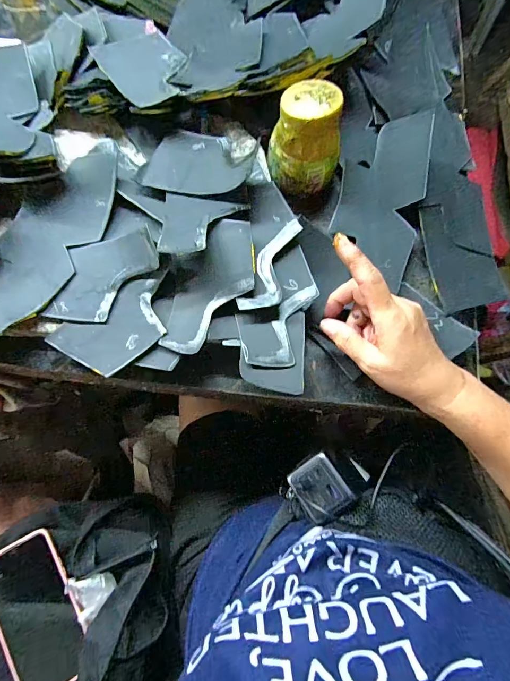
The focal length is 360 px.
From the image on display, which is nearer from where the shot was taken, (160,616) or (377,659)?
(377,659)

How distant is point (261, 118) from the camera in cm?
39.6

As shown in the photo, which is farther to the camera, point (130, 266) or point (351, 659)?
point (130, 266)

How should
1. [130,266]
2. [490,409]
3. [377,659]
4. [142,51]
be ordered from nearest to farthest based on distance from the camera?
[377,659] < [490,409] < [130,266] < [142,51]

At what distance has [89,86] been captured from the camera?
1.184 ft

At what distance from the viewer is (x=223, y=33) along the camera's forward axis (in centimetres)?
45.4

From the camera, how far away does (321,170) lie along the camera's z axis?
36.1 centimetres

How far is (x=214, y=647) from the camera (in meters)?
0.217

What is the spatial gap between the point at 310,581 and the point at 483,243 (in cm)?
36.8

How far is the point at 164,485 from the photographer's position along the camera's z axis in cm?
51.2

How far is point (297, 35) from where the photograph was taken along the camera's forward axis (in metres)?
0.448

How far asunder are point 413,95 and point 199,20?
0.285 meters

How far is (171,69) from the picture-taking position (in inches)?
14.96

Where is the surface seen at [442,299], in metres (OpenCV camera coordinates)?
(0.182, -0.040, 0.351)

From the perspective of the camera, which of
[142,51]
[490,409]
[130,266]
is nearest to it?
[490,409]

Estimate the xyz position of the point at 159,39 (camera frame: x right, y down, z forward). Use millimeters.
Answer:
(-106, -333, 394)

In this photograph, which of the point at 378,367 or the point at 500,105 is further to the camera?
the point at 500,105

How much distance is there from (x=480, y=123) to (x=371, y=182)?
50.23 inches

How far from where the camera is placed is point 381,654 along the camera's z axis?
0.704 ft

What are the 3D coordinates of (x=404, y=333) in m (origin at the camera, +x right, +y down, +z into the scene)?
(0.116, -0.006, 0.281)

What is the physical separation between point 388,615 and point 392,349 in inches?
7.14

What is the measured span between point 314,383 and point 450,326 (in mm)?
140

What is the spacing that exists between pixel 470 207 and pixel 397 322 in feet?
0.673
